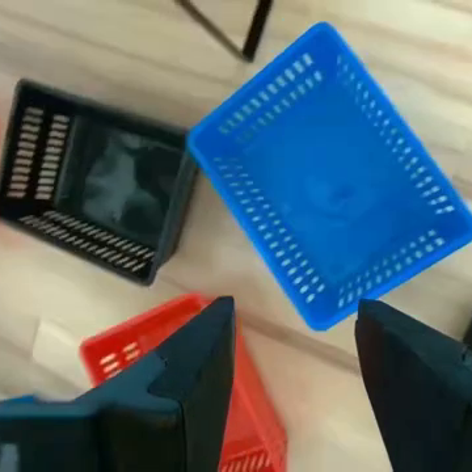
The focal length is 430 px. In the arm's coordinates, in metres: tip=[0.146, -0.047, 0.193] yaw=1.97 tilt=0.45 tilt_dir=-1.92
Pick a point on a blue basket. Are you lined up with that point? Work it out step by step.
Blue basket: pixel (329, 190)
Where the gripper would land: (376, 250)
Error right in the image ~ -0.034 m
Error up in the image ~ 0.044 m
Image right, in the arm's axes = (cos(yaw), sin(yaw)) = (cos(1.97), sin(1.97)) = (-0.389, 0.921)
Image up, in the arm's axes = (-sin(yaw), cos(yaw)) = (-0.921, -0.389)
Move = error right * image right + error up * image up = -0.034 * (-0.389, 0.921) + 0.044 * (-0.921, -0.389) = (-0.027, -0.048) m
Target = tip + move = (0.146, -0.047) + (-0.027, -0.048) = (0.119, -0.095) m
Length of the move = sqrt((-0.027)**2 + (-0.048)**2) = 0.055 m
Lined up (within 0.02 m)? 0.055 >= 0.02, so no
